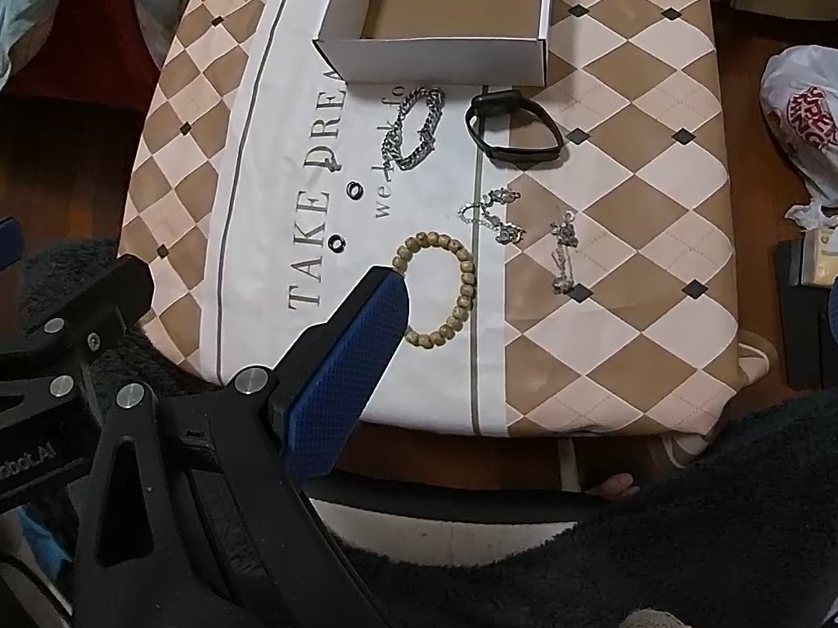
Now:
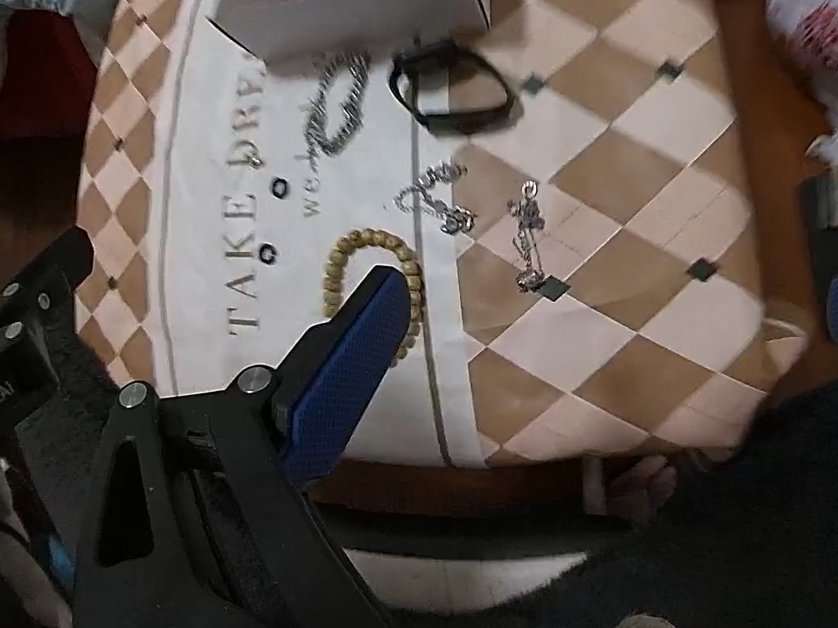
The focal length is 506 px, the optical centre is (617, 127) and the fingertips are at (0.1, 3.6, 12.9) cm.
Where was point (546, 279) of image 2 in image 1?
[575, 285]
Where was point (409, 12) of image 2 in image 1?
[485, 66]
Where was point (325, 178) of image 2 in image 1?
[397, 187]
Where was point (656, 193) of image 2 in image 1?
[665, 228]
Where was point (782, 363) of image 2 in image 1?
[749, 375]
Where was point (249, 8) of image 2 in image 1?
[349, 40]
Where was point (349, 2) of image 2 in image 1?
[438, 50]
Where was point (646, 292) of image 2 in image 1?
[650, 302]
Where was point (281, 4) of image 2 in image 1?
[377, 41]
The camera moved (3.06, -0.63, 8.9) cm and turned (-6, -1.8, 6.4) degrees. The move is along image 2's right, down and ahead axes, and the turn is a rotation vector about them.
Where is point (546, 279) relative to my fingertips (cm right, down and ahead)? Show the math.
Match in image 1: (575, 285)
Lens distortion: small
With the camera's turn undone = (575, 285) rotated by (6, 1.8, -6.4) degrees = (606, 231)
Disparity in x = 606 - 546 = 60 px
Pixels from centre = 606 - 617 = -11 px
Depth = (focal length * move right - pixels from centre * move ahead) / disparity = (506 * 3.06 - (-11) * 8.9) / 60 = (1548.36 - (-97.9)) / 60 = 1646.26 / 60 = 27.4 cm
Right of the camera ≈ -4.0 cm
Down from the camera ≈ 8.6 cm
Offset = (right, down, depth) - fingertips = (-4.0, 8.6, 27.4) - (0.1, 3.6, 12.9) = (-4.1, 5.0, 14.5) cm
Between the fingers? no
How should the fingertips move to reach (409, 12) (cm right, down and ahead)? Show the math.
Match in image 1: (485, 66)
Lens distortion: too large to triangulate
Depth ≈ 27.8 cm
Right of the camera ≈ -12.4 cm
Down from the camera ≈ -6.9 cm
Offset = (right, down, depth) - fingertips = (-12.4, -6.9, 27.8) - (0.1, 3.6, 12.9) = (-12.5, -10.5, 14.9) cm
Between the fingers? no
